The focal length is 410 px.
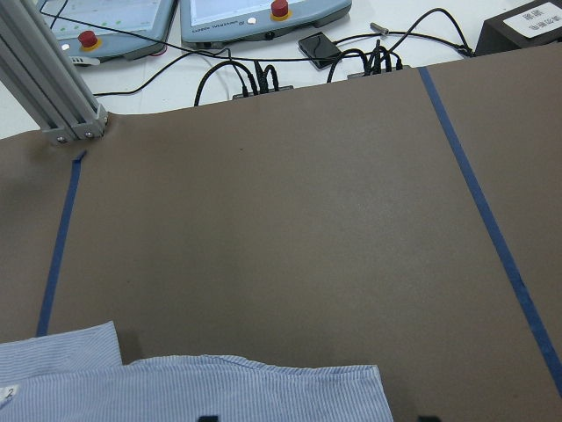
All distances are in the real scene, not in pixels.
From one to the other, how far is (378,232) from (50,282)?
0.994 ft

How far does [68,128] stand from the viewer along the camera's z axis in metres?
0.450

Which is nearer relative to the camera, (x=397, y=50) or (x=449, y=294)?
(x=449, y=294)

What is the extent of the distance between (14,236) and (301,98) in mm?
335

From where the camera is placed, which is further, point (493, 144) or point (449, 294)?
point (493, 144)

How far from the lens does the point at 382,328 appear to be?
31.6 cm

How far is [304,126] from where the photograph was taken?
1.454 ft

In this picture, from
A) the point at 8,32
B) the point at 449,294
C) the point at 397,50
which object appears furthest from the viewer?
the point at 397,50

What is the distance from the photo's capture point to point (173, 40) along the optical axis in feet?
2.421

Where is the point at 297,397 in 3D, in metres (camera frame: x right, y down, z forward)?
(0.011, 0.135, 0.292)

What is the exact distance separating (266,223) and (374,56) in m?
0.319

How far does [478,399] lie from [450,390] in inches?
0.74

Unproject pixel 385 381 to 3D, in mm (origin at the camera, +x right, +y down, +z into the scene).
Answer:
(75, 125, 295)

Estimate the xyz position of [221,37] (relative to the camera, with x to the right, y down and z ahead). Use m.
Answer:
(-0.102, -0.291, 0.686)

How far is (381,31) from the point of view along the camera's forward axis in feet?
2.223

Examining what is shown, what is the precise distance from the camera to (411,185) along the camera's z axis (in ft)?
1.262

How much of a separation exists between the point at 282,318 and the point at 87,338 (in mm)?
164

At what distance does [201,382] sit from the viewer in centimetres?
30.7

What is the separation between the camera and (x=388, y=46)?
25.99 inches

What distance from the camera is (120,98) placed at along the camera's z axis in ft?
2.209

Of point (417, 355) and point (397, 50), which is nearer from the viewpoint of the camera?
point (417, 355)

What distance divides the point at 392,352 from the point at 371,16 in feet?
1.984

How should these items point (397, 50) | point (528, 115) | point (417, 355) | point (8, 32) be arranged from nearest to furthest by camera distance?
point (417, 355), point (8, 32), point (528, 115), point (397, 50)
